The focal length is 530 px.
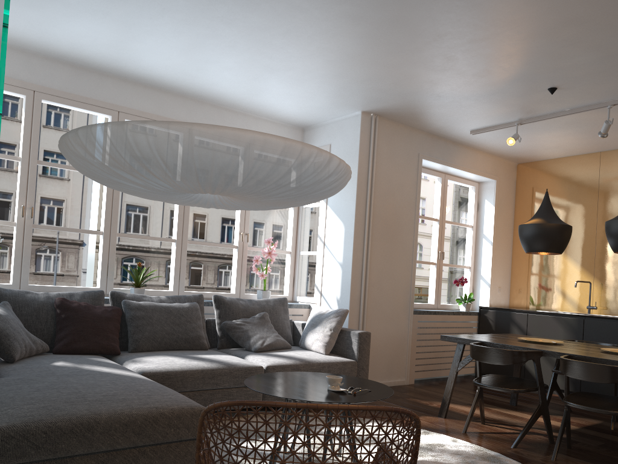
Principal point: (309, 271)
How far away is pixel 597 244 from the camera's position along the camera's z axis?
6.21 meters

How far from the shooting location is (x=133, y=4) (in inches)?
137

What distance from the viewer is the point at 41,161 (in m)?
4.43

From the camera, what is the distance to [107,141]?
7.16 ft

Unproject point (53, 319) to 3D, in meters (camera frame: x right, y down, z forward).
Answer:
(-1.84, 0.34, 3.85)

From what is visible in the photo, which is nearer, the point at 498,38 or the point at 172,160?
the point at 172,160

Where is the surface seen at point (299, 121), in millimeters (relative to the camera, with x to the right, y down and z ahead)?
(-102, -1639, 5799)

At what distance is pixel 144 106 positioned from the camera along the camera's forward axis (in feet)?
16.2

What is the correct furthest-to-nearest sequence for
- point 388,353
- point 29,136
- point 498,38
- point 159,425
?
1. point 388,353
2. point 29,136
3. point 498,38
4. point 159,425

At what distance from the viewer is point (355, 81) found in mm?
4577

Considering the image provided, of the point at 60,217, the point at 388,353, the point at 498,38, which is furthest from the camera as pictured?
the point at 60,217

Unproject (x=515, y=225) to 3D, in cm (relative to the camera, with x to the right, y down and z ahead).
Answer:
(272, -62, 705)

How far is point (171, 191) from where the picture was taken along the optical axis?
8.41ft

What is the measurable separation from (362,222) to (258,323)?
151 cm

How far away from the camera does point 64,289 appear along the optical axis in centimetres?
455

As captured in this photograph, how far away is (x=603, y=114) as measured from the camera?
4.99 metres

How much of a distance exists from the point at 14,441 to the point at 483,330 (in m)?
5.52

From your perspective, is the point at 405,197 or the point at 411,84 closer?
the point at 411,84

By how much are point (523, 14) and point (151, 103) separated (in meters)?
3.27

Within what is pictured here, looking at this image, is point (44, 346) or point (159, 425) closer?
point (159, 425)

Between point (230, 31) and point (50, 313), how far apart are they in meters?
2.39

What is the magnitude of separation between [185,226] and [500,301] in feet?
13.6

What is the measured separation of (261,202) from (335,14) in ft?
5.08
